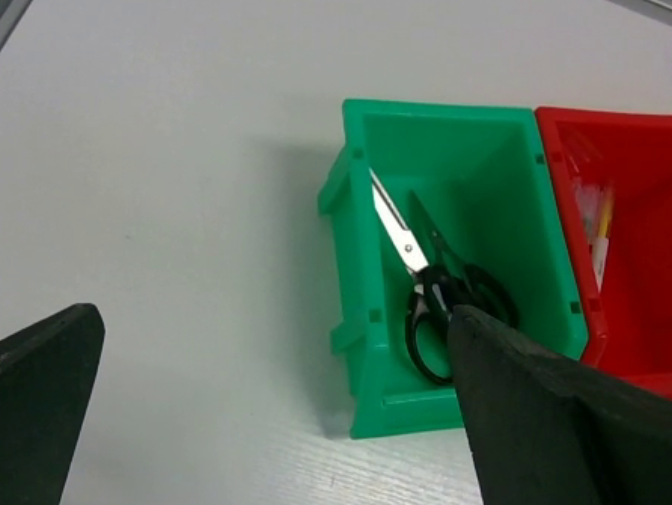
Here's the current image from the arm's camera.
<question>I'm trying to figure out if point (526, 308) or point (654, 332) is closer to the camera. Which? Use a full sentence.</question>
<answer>Looking at point (526, 308) and point (654, 332), the camera sits closer to point (526, 308).</answer>
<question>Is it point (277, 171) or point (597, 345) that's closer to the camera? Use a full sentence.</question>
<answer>In this photo, of point (277, 171) and point (597, 345), the one closer to the camera is point (597, 345).</answer>
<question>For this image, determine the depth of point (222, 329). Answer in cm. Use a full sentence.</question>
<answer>Point (222, 329) sits 33.4 centimetres from the camera.</answer>
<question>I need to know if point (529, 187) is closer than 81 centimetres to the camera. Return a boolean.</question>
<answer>true</answer>
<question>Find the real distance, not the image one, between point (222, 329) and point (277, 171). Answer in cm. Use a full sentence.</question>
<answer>A string stretched from point (222, 329) to point (277, 171) would measure 11.0 centimetres.</answer>
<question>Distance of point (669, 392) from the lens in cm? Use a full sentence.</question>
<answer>In this image, the depth of point (669, 392) is roughly 34.9 centimetres.</answer>
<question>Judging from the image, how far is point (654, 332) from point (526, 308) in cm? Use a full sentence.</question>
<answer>The 3D distance between point (654, 332) and point (526, 308) comes to 12.0 centimetres.</answer>
